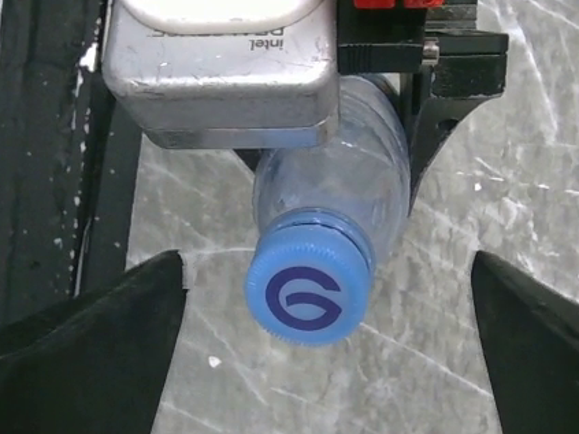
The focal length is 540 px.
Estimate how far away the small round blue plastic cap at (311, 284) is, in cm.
16.5
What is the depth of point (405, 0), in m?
0.110
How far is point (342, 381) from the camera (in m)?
0.429
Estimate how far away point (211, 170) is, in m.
0.392
